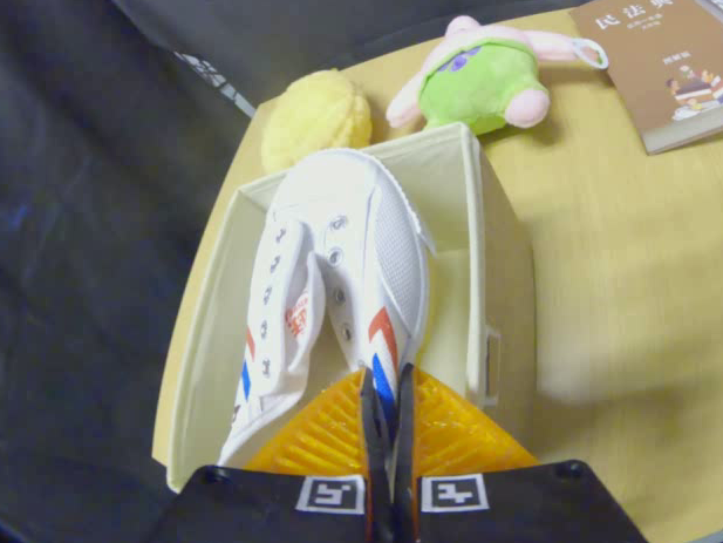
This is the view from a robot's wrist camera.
Input: Depth check: is the surface at x=523, y=60 in front of the surface at x=484, y=136 from the camera's point of view? Answer yes or no.
Output: Yes.
Input: Depth check: is the surface at x=472, y=85 in front of the surface at x=683, y=225 from the camera's point of view? Answer yes or no.
Output: No.
Input: Depth check: is the surface at x=592, y=297 in front of the surface at x=96, y=113 from the camera's point of view? Answer yes or no.
Output: Yes.
Input: Say whether the surface at x=538, y=130 is located less than 0.8m from the camera that shot this. Answer yes or no.
Output: Yes.
Input: Find the real distance, not the image one, between the surface at x=538, y=130 and the surface at x=472, y=85. Use a full sentence.
Output: The direct distance between the surface at x=538, y=130 and the surface at x=472, y=85 works out to 0.104m.
Input: What's the length of the vector from the surface at x=523, y=60 to the surface at x=484, y=136? Use a full sentence.
Output: In the real scene, the surface at x=523, y=60 and the surface at x=484, y=136 are separated by 0.120m, point to point.
